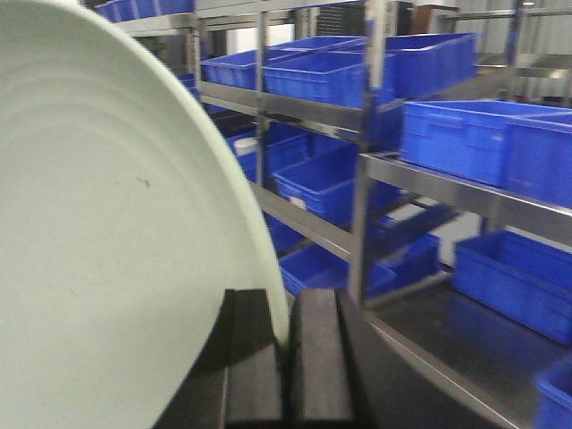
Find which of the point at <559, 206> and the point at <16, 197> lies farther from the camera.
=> The point at <559, 206> is the more distant one.
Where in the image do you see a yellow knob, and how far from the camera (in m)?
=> I can't answer that: there isn't a yellow knob in the photo.
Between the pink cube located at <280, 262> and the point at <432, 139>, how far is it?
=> This photo doesn't show any pink cube.
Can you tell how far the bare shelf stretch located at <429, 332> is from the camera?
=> Maybe 1.400 meters.
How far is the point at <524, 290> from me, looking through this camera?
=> 1.346 meters.
